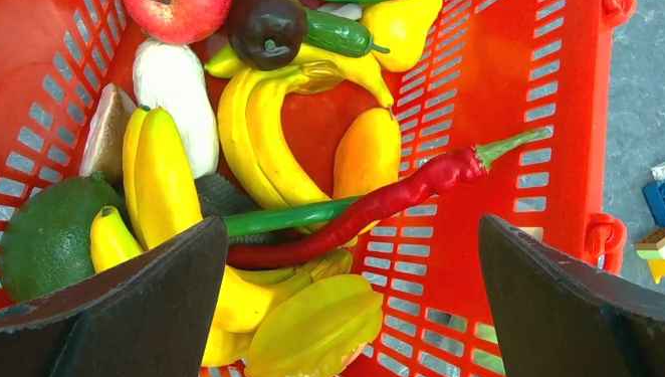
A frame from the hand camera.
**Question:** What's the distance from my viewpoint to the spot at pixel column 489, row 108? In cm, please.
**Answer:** 31.6 centimeters.

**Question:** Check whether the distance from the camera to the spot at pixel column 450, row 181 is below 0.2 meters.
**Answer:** No.

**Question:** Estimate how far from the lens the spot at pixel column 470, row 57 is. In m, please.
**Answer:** 0.355 meters.

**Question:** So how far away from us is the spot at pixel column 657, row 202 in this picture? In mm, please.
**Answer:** 597 millimeters.

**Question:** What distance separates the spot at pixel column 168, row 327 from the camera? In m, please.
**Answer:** 0.106 meters.

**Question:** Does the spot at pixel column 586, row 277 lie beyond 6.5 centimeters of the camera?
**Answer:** Yes.

